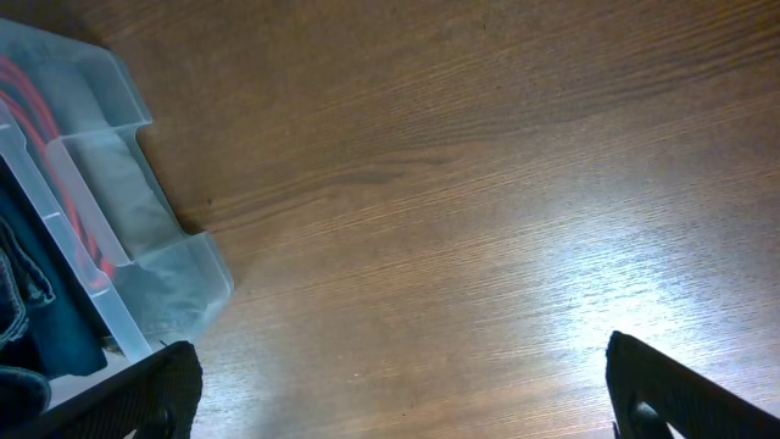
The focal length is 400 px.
The lateral shift required before the jaws line up with the dark garment @ (71,355) is twenty-four centimetres left.
In camera coordinates, the dark garment @ (71,355) has a depth of thirty centimetres.
